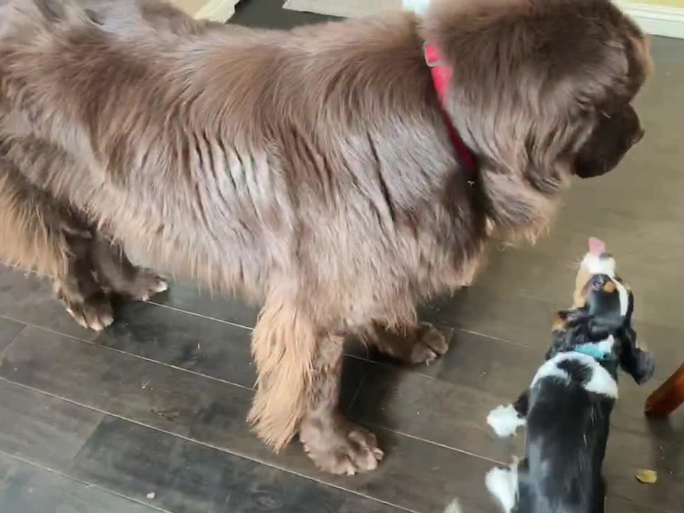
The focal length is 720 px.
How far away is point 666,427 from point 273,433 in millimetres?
801

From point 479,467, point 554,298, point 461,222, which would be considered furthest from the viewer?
point 554,298

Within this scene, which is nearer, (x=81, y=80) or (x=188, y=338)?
(x=81, y=80)

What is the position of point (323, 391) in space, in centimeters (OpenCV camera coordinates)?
(-4, 26, 138)

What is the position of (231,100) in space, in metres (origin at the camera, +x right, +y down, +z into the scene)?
(-0.17, -0.24, 1.10)

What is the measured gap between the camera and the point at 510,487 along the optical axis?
4.30ft

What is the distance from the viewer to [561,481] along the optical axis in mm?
1130

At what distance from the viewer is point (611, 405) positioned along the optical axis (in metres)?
1.21

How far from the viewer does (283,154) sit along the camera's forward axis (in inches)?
42.6

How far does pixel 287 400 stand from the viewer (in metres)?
1.38

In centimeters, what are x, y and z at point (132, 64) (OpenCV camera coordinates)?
(-33, -31, 116)

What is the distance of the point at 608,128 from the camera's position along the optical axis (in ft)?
3.40

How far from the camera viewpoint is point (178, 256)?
1.30m

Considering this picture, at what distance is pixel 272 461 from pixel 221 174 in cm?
65

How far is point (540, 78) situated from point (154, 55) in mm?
606

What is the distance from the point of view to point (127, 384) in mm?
1643

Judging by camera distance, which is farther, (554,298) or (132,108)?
(554,298)

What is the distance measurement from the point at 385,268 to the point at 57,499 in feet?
2.82

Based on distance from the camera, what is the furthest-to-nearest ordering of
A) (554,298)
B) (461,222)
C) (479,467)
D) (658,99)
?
1. (658,99)
2. (554,298)
3. (479,467)
4. (461,222)

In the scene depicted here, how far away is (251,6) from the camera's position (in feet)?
8.79

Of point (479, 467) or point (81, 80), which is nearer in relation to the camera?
point (81, 80)

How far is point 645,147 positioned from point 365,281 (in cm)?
127

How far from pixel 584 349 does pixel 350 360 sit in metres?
0.56
